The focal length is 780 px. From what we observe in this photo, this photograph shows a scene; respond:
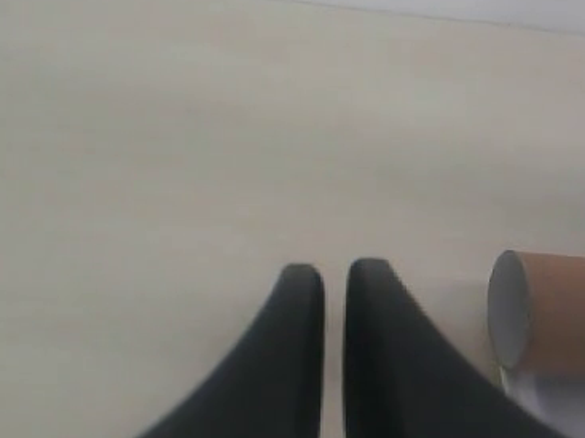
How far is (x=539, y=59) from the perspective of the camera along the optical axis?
611 millimetres

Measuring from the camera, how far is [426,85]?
22.20 inches

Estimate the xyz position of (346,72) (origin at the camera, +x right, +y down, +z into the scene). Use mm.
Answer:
(40, -108, 569)

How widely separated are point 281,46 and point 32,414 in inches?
13.87

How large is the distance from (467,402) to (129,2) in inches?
23.80

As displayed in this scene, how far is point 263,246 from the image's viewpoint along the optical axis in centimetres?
41.1

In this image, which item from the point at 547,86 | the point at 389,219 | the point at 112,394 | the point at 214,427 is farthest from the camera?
the point at 547,86

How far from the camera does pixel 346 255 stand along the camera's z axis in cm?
41.0

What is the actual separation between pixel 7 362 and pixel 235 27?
0.35m

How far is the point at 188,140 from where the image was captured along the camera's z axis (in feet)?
1.58

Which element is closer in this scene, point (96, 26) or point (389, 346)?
point (389, 346)

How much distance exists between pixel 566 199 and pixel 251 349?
1.345 ft

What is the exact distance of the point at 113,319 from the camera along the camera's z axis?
365 mm

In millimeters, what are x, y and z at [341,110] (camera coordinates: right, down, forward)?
(33, -73, 523)

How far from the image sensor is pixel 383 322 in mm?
97

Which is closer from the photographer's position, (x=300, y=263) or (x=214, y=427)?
(x=214, y=427)

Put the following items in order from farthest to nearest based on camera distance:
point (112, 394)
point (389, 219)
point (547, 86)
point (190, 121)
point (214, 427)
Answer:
1. point (547, 86)
2. point (190, 121)
3. point (389, 219)
4. point (112, 394)
5. point (214, 427)

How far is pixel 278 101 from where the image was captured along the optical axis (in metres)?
0.53

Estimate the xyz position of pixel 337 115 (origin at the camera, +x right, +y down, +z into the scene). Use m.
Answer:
(0.030, -0.069, 0.519)

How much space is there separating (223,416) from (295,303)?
28 mm

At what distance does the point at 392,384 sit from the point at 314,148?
407 millimetres

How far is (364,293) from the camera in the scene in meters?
0.10

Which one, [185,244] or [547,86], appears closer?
[185,244]
